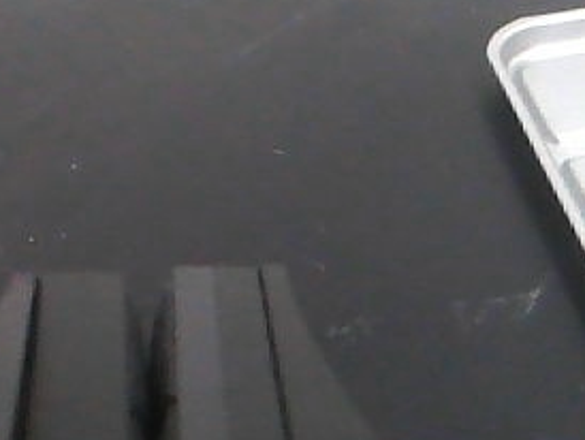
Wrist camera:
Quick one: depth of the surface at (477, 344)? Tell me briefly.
Close to 27.5 centimeters.
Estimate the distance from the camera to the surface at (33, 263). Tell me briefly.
The surface at (33, 263) sits about 30.7 centimeters away.
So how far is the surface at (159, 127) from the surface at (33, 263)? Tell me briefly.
roughly 6.5 centimeters
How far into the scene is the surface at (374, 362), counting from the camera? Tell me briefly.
Depth: 27.4 centimeters.
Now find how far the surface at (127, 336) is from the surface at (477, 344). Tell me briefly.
Roughly 18.3 centimeters in a straight line.
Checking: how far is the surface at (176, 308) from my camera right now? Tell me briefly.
About 10.5 centimeters.
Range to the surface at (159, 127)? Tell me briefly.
Estimated at 34.3 centimeters.
